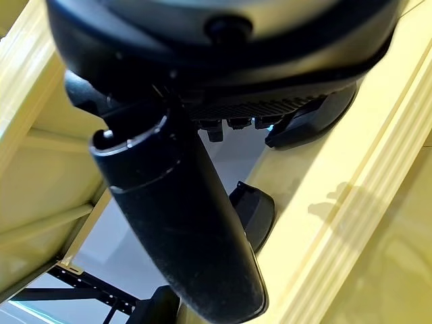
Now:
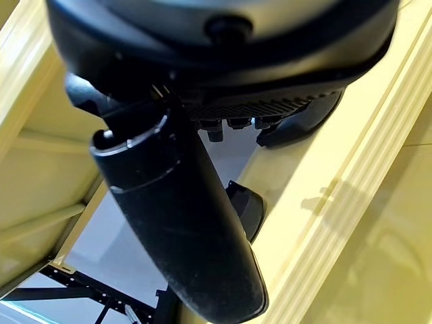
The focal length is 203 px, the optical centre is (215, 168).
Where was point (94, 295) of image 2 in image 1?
[101, 297]
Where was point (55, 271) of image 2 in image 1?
[63, 271]
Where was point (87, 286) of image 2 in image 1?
[94, 287]
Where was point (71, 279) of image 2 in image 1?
[79, 280]
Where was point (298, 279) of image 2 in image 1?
[311, 286]
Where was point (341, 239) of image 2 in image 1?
[357, 245]
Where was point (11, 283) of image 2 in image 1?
[19, 283]
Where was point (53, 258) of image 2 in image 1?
[61, 258]
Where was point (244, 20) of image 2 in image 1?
on the gripper
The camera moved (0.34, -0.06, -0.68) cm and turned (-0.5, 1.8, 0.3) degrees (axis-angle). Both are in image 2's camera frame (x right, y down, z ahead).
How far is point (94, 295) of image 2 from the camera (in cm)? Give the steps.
Match in image 1: (101, 297)
Lens distortion: small
Without the rotation = (101, 297) rotated by (0.5, -1.8, -0.3) degrees = (94, 297)
Disparity in y = 297 − 295 = 2 px, too small to triangulate
Estimated depth ≈ 62.4 cm
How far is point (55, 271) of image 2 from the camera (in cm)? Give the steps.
Match in image 1: (63, 271)
Lens distortion: small
Without the rotation = (63, 271) rotated by (0.5, -1.8, -0.3) degrees = (54, 272)
Disparity in x = 54 − 55 = -1 px, too small to triangulate
Estimated depth ≈ 58.3 cm
